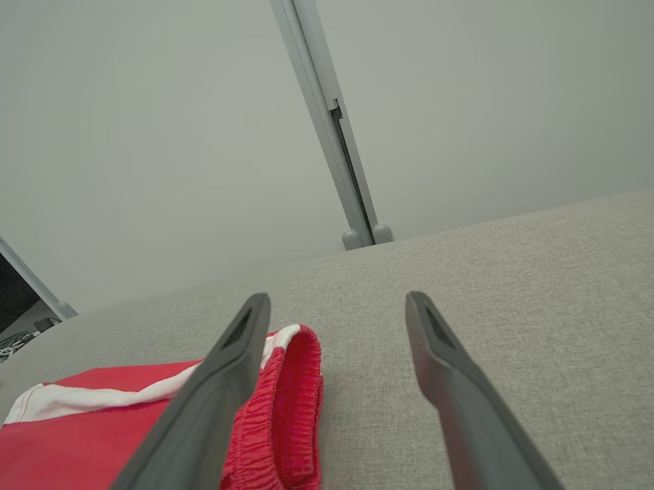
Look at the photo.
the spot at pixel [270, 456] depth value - 13.5 centimetres
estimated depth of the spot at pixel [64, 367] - 38.2 centimetres
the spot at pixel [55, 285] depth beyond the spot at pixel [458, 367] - 91.0 centimetres
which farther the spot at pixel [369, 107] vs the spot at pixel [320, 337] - the spot at pixel [369, 107]
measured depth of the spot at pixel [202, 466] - 5.8 centimetres
